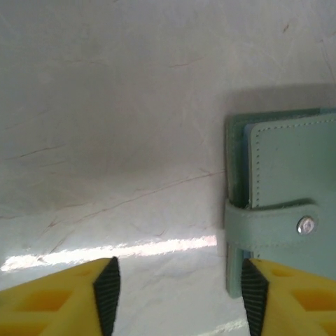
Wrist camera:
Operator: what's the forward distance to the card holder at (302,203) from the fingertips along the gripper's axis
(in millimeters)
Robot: approximately 48 mm
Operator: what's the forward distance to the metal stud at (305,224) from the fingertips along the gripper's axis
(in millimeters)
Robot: approximately 42 mm
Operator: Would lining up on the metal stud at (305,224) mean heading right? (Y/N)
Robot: Y
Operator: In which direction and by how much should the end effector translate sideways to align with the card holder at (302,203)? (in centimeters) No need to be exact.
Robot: 6 cm to the right
